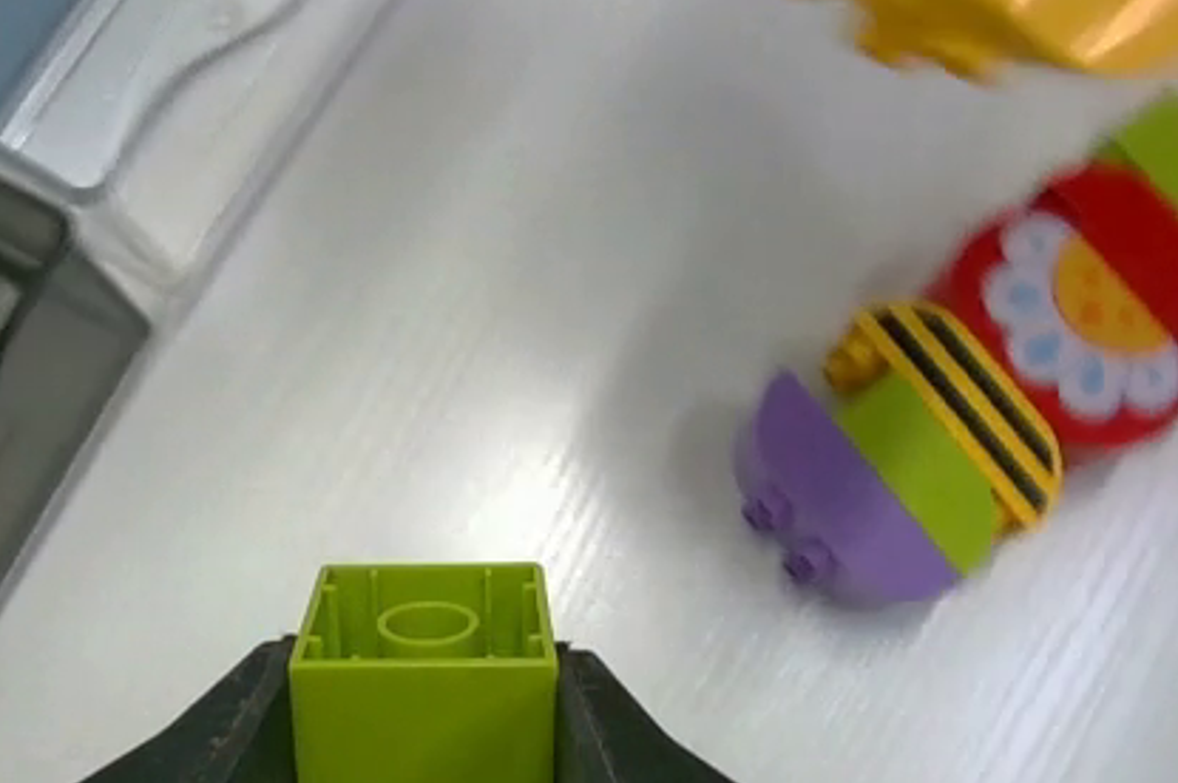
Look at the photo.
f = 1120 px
Q: Counting pixel columns from the left edge, does the purple half-round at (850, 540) come after the middle column?
A: yes
Q: If a cloth is pulled across the picture starting from the left edge, which gets covered first: the purple half-round or the lime-green brick at (421, 662)?
A: the lime-green brick
Q: Treated as a south-up map, would the purple half-round lie to the south of the lime-green brick at (421, 662)?
A: yes
Q: If the lens is focused on the lime-green brick at (421, 662), should I tell the photographer to turn the focus nearer or farther to sharpen the purple half-round?
A: farther
